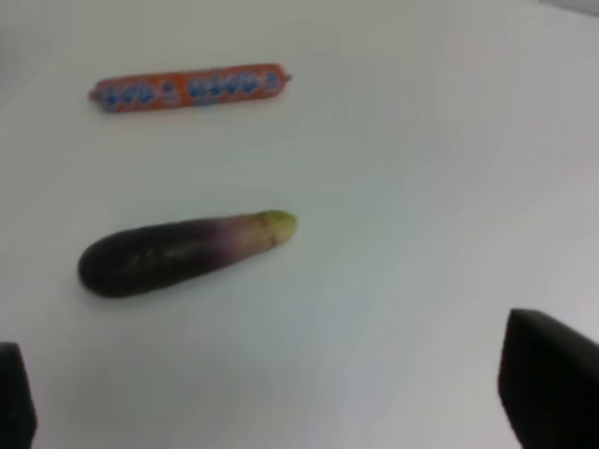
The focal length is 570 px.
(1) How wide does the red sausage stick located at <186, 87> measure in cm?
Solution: about 2.9 centimeters
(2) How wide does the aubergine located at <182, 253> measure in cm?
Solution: about 4.1 centimeters
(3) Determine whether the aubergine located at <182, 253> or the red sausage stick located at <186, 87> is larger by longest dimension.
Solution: the red sausage stick
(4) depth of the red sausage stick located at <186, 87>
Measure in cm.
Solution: about 50.5 centimeters
